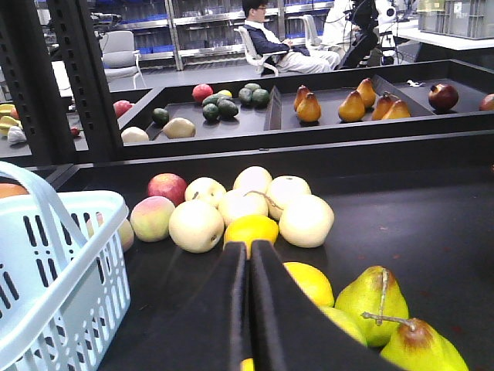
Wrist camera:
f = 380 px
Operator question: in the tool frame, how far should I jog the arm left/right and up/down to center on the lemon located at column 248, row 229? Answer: Right by 0.8 centimeters, down by 20.4 centimeters
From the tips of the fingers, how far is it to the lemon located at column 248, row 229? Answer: About 43.8 centimeters
